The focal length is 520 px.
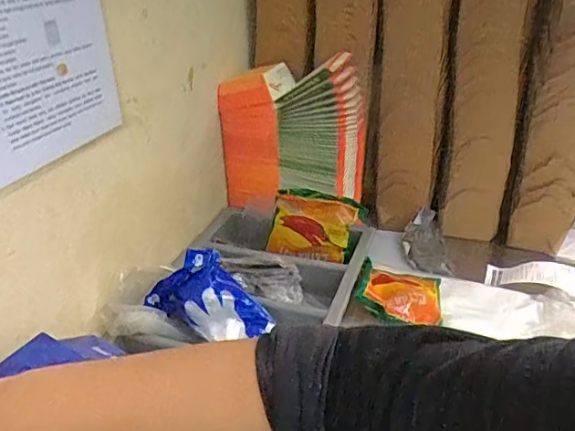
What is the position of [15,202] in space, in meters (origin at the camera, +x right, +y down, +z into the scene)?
(-0.270, -0.013, 0.519)

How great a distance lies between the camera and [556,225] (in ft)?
2.995

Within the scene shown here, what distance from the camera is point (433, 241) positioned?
101.7 cm

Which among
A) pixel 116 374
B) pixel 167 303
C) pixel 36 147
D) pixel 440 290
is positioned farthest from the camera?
pixel 440 290

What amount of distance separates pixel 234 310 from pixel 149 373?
0.366 metres

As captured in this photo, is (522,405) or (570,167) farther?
(570,167)

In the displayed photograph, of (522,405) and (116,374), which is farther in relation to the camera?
(116,374)

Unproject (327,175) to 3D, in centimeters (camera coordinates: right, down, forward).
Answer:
(6.9, -6.9, 91.1)

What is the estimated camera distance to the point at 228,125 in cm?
93.5

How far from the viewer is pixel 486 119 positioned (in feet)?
2.752

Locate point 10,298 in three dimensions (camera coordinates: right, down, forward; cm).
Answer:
(-28.1, 8.4, 53.1)

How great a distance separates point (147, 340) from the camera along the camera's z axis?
2.219ft

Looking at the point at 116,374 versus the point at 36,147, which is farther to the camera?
the point at 36,147

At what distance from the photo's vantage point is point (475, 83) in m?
0.747

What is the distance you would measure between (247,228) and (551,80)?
53.5cm

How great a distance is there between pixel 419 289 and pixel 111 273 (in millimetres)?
455

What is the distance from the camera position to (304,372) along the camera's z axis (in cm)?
31.2

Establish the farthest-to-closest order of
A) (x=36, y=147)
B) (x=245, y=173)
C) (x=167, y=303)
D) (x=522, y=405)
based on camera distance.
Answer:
(x=245, y=173) > (x=167, y=303) > (x=36, y=147) > (x=522, y=405)

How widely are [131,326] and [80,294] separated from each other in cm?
7.9

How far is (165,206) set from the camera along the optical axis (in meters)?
0.797

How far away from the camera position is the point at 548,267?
0.877 meters

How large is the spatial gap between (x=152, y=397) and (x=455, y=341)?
0.594ft

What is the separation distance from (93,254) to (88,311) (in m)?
0.071
